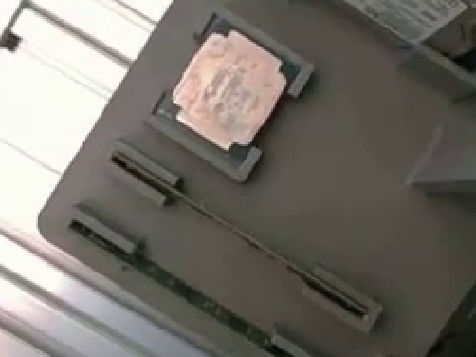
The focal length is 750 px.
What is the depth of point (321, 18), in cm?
36.0
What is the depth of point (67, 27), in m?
0.367
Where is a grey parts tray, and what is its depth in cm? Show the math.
Location: (315, 259)
Opposite edges: (203, 338), (394, 50)
Size in pixels = sqrt((394 - 203)^2 + (338 - 50)^2) = 346 px
Real size ≈ 16.5 cm
Distance from the camera = focal length * real size / size in pixels = 750 * 16.5 / 346 = 35.8 cm
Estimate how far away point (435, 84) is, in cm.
35.4
